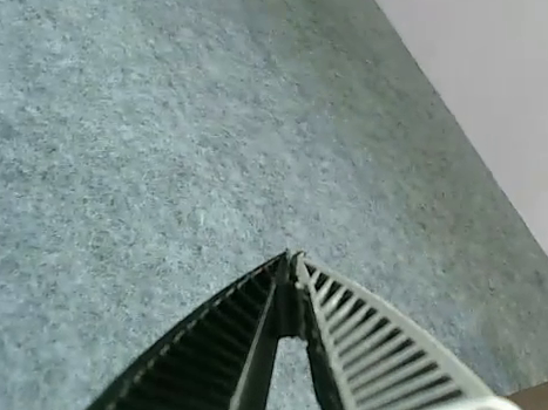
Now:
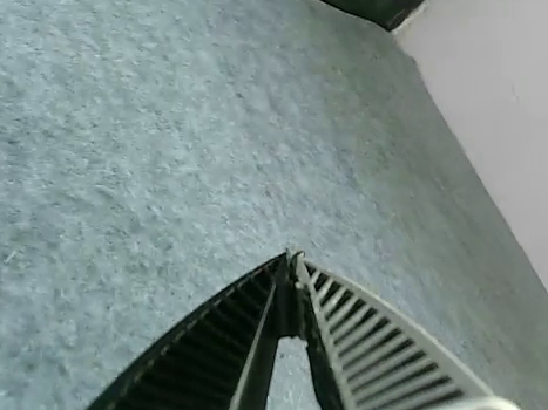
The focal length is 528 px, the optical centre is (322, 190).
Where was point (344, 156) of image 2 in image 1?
[259, 38]
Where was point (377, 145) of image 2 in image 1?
[295, 24]
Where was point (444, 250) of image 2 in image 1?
[374, 126]
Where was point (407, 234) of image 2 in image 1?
[334, 114]
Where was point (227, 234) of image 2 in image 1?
[129, 130]
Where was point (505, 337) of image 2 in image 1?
[439, 204]
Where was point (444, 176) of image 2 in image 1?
[371, 52]
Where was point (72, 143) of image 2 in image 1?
out of view
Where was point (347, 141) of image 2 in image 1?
[262, 21]
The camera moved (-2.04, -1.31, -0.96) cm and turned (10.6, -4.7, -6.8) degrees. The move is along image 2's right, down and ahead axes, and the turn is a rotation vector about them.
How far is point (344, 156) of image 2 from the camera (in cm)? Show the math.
Same point in image 1: (259, 38)
Lens distortion: small
Corrected for the turn = (259, 38) rotated by (-10.6, 4.7, 6.8) degrees = (316, 136)
Parallax in x = 316 - 344 = -28 px
Pixels from centre = 316 - 322 = -6 px
Depth = (focal length * move right - pixels from centre * move ahead) / parallax = (528 * (-2.04) - (-6) * (-0.96)) / (-28) = (-1077.12 - 5.76) / (-28) = -1082.88 / (-28) = 38.7 cm
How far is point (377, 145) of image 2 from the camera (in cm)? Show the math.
Same point in image 1: (295, 24)
Lens distortion: small
Corrected for the turn = (295, 24) rotated by (-10.6, 4.7, 6.8) degrees = (352, 127)
Parallax in x = 352 - 377 = -25 px
Pixels from centre = 352 - 322 = 30 px
Depth = (focal length * move right - pixels from centre * move ahead) / parallax = (528 * (-2.04) - 30 * (-0.96)) / (-25) = (-1077.12 - (-28.8)) / (-25) = -1048.32 / (-25) = 41.9 cm
